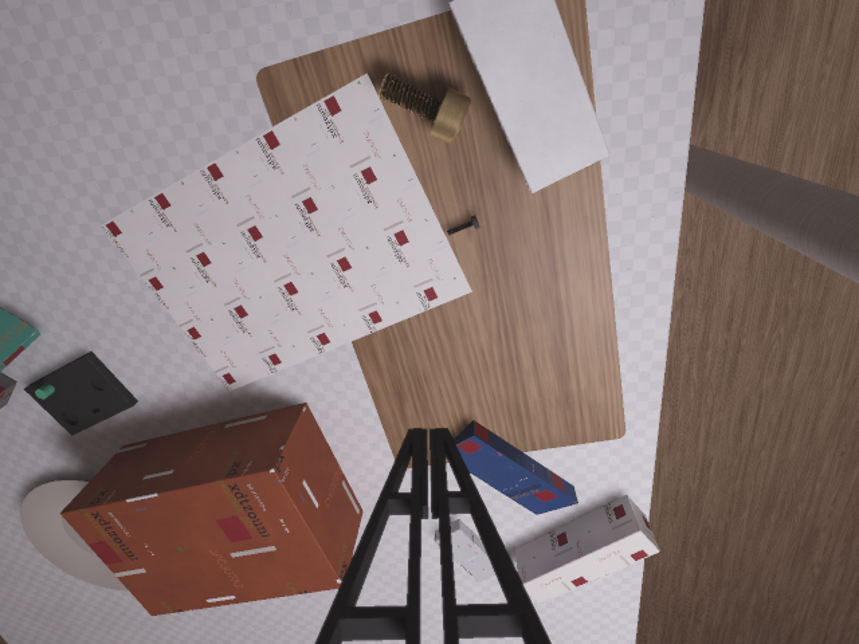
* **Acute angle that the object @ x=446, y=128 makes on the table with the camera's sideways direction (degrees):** 23
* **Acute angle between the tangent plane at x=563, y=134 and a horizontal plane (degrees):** 0
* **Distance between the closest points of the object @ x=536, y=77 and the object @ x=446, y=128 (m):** 0.013
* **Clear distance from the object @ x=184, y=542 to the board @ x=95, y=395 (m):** 0.042
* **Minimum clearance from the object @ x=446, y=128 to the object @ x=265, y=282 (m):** 0.013
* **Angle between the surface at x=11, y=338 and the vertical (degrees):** 34
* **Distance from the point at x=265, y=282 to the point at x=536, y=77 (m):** 0.308
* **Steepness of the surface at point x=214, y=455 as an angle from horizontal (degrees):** 90
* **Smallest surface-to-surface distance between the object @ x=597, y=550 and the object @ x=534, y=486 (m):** 0.034
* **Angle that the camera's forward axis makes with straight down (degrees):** 27
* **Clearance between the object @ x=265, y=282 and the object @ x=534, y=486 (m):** 0.143
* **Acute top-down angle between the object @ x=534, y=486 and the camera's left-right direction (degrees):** 37
